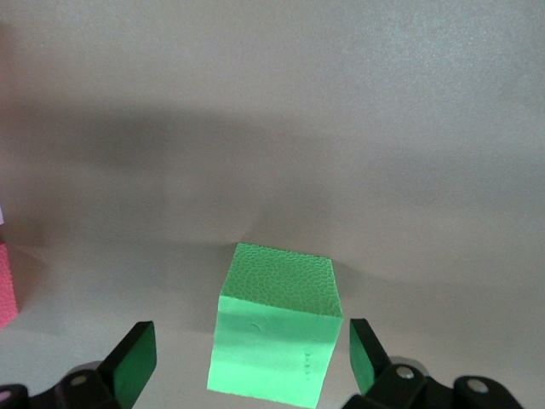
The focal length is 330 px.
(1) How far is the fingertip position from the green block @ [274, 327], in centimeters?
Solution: Approx. 1.3 cm
